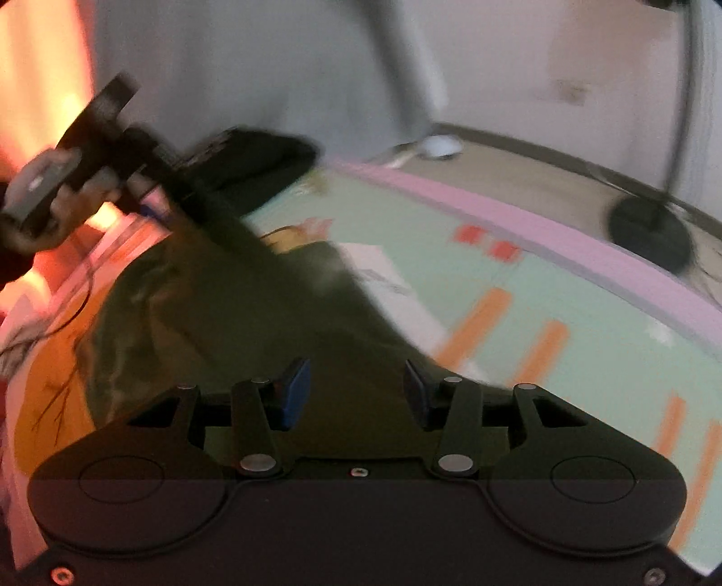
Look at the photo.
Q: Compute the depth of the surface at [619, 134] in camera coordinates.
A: 28 inches.
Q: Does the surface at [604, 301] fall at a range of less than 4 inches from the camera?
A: No.
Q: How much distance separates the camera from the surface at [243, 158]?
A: 19 inches.
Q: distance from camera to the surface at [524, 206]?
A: 36 inches.
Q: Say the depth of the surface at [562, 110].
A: 32 inches.
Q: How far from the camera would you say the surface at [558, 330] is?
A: 10 inches.
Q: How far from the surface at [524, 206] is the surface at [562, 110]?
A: 15 inches.
